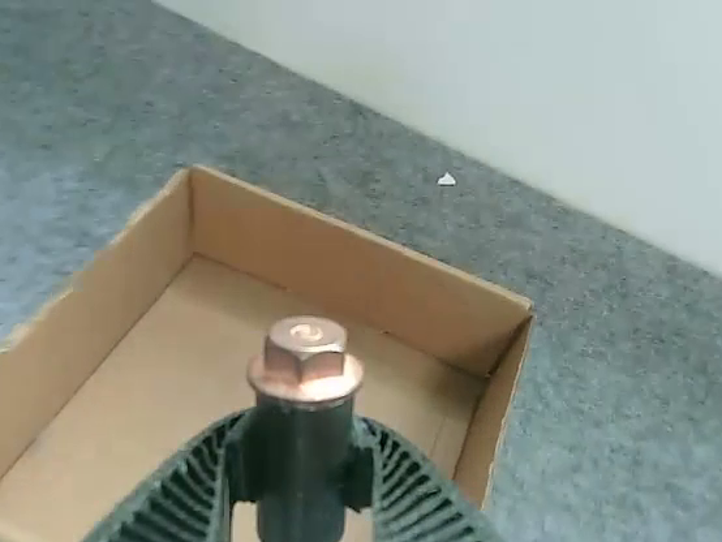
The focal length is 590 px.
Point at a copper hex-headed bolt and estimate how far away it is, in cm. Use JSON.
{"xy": [304, 365], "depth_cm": 10.1}
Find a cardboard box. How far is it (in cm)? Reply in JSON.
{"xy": [130, 361], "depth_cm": 24.3}
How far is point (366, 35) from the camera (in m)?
0.353
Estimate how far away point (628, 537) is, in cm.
22.9
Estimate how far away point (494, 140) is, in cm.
35.2
